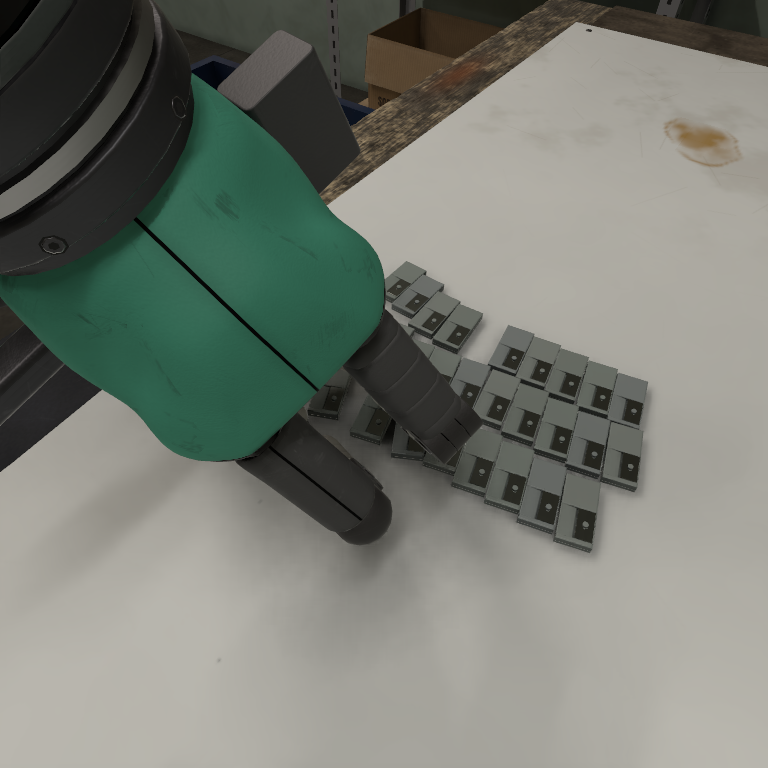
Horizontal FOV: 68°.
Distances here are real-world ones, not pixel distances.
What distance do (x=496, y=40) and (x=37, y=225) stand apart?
56.8 centimetres

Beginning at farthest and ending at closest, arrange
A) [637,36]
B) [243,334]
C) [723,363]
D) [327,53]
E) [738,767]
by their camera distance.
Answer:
[327,53]
[637,36]
[723,363]
[738,767]
[243,334]

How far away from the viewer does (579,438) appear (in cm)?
24.1

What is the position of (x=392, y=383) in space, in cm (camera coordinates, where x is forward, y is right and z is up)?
(15.2, 0.2, 0.0)

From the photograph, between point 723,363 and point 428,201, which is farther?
point 428,201

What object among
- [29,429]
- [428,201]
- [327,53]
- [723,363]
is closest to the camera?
[29,429]

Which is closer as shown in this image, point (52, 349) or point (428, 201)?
point (52, 349)

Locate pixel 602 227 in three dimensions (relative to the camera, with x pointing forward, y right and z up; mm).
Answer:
(343, 131, 94)

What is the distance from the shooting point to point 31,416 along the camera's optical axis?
252 millimetres

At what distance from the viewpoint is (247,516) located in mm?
220

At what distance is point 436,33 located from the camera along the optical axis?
1.789 metres

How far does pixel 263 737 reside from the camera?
17.3 centimetres

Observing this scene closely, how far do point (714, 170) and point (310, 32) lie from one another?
2163mm

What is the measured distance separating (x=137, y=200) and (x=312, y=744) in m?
0.160

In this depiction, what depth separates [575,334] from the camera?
0.285m

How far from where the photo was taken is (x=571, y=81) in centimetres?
47.5

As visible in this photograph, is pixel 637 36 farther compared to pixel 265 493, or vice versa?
pixel 637 36

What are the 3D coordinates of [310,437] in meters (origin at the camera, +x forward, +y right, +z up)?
(0.150, -0.019, -0.014)

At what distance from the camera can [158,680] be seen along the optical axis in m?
0.183

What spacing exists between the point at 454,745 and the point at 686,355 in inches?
8.04

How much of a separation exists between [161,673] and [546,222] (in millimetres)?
303

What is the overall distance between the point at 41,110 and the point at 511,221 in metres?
0.303

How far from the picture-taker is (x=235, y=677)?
18.4 centimetres
